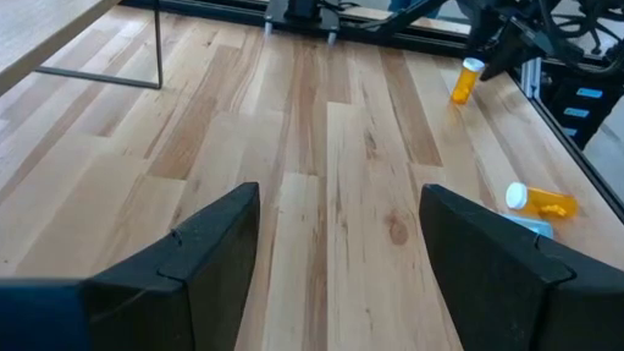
How deep is the yellow bottle at <533, 199> relative to the fingertips, in the gripper's pointing direction (inches)? Number only.
9.8
The yellow bottle at <533, 199> sits on which side of the fingers, left or right?
right
